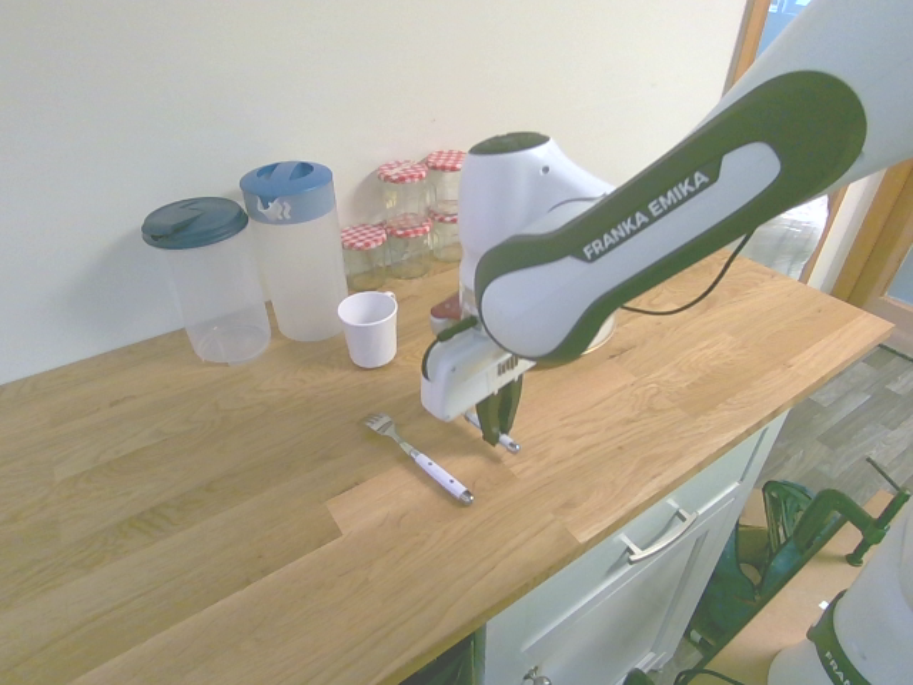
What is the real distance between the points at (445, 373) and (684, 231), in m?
0.261
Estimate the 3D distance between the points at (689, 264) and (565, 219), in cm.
11.2
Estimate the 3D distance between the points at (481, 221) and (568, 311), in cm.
14.1
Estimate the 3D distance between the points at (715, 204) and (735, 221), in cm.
1.4
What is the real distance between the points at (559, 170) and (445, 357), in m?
0.192
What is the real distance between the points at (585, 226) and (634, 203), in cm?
3.3
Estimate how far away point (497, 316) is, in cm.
39.8
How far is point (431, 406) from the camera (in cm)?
54.8
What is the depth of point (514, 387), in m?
0.626
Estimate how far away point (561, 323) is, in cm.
37.5
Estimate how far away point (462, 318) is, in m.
0.552
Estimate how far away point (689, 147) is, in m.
0.302
